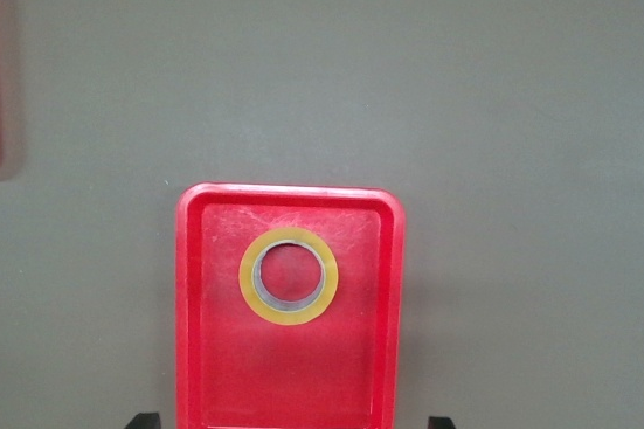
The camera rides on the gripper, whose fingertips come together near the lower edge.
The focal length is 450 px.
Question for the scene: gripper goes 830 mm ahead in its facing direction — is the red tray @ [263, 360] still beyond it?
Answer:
No.
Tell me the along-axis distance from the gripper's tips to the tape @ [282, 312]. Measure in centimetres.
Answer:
34.9 cm in the pointing direction.
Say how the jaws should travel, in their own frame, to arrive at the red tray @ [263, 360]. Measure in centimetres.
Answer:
It's 6.7 cm left, 11.1 cm down and 39.9 cm forward.
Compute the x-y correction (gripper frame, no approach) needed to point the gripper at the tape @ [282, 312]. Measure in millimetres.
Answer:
To center the tape @ [282, 312] on the tool axis, the gripper moves 38 mm left and 38 mm down.
